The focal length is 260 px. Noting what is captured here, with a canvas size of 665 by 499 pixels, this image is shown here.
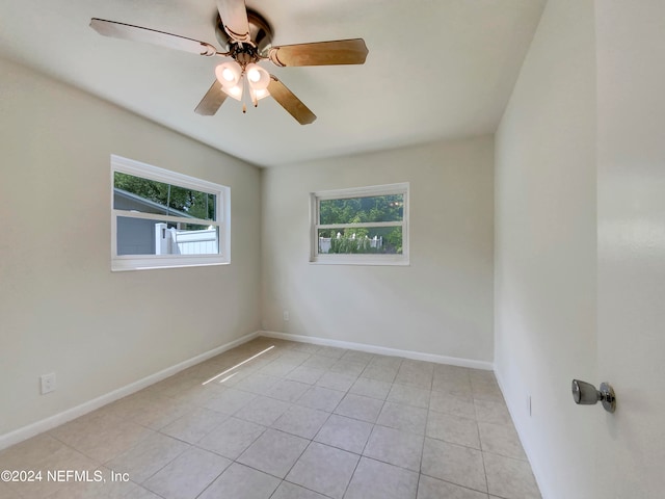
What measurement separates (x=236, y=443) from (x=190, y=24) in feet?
8.12

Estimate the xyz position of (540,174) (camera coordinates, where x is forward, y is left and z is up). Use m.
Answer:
(1.36, -1.08, 0.39)

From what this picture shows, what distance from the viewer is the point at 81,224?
1991 millimetres

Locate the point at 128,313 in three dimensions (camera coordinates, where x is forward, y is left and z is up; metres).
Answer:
(2.27, 1.76, -0.55)

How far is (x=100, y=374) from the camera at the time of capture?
82.1 inches

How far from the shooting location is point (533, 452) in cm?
147

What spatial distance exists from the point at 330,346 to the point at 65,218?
9.26ft

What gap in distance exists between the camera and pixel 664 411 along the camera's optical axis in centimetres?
41

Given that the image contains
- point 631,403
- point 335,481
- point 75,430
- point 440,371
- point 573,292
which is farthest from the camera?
point 440,371

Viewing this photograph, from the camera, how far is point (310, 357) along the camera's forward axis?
3.06 m

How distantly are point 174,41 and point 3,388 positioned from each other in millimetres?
2294

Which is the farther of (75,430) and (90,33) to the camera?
(75,430)

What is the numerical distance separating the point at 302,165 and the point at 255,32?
214 centimetres

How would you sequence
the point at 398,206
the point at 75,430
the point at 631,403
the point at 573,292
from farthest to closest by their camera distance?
the point at 398,206, the point at 75,430, the point at 573,292, the point at 631,403

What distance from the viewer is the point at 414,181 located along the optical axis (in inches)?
118

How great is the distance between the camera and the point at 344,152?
3.18 metres

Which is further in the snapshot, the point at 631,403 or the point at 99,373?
the point at 99,373

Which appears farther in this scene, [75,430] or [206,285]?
[206,285]

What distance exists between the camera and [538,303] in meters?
1.40

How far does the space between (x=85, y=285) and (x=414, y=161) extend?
3.26 metres

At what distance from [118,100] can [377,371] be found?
10.9 ft

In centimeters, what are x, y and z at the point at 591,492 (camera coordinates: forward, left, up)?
(79, -79, -73)

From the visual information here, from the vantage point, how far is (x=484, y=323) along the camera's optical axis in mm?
2744
